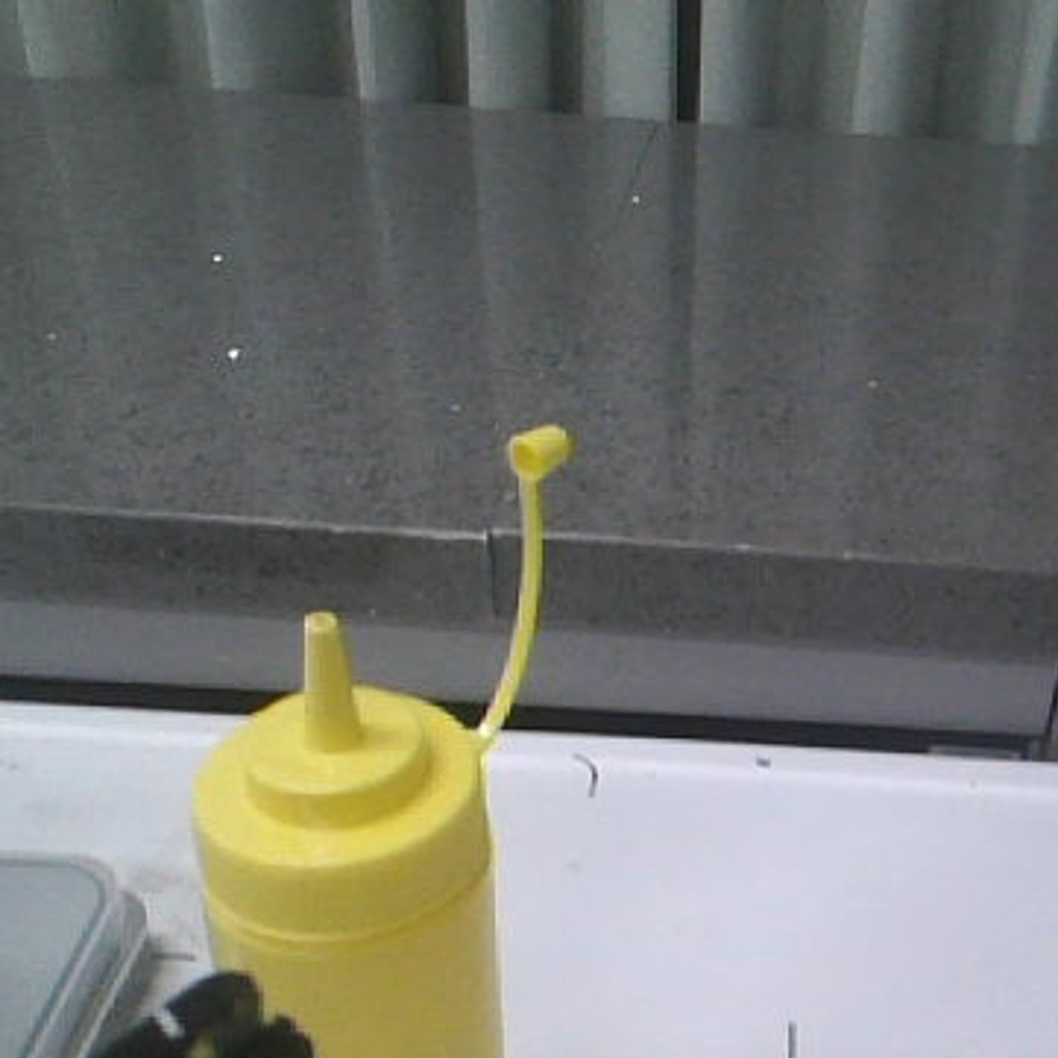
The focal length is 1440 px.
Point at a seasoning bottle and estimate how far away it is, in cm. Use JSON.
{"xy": [344, 819], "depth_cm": 29.6}
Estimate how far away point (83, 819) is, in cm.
54.1
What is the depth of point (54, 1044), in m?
0.41
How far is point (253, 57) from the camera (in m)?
1.08
